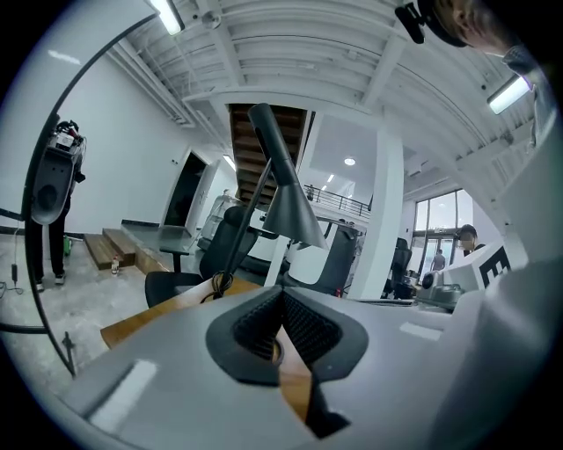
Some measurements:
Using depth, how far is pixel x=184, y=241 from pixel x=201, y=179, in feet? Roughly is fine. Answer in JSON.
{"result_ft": 7}
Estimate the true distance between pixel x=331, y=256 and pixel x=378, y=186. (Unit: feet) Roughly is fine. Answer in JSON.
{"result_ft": 3}
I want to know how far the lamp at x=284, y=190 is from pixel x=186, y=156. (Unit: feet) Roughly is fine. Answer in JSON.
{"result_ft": 12}
